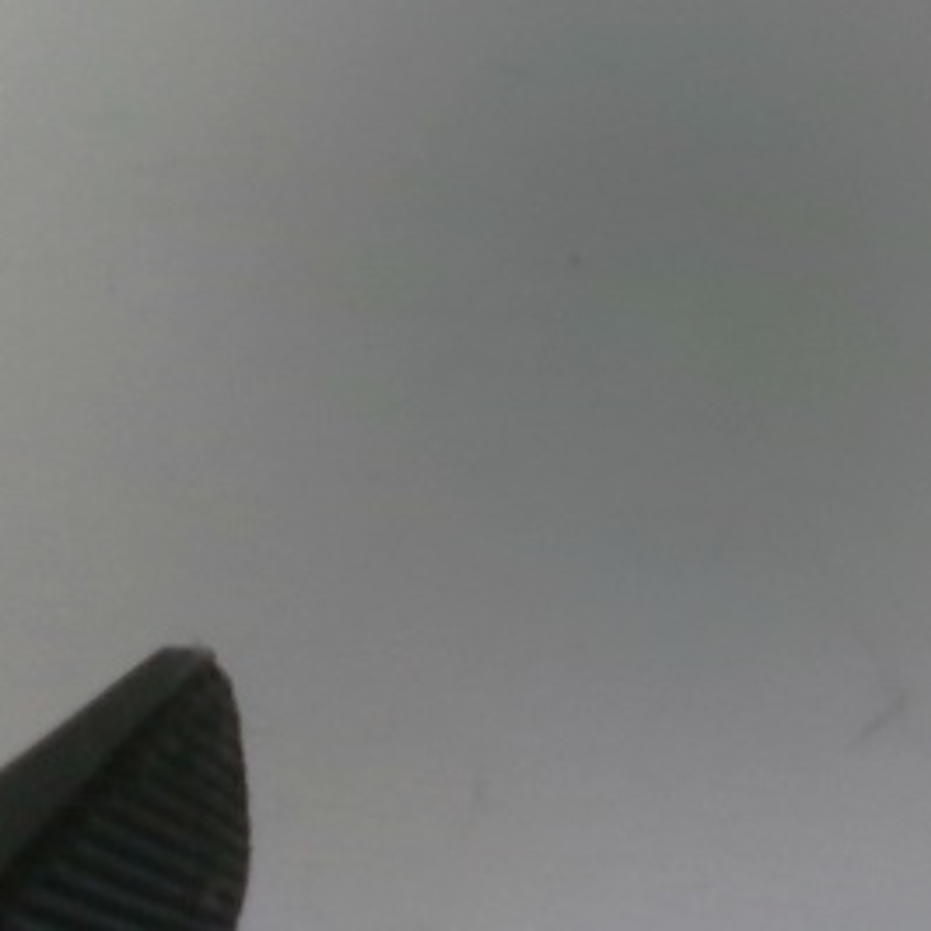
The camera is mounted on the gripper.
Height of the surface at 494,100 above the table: 0 mm
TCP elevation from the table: 140 mm
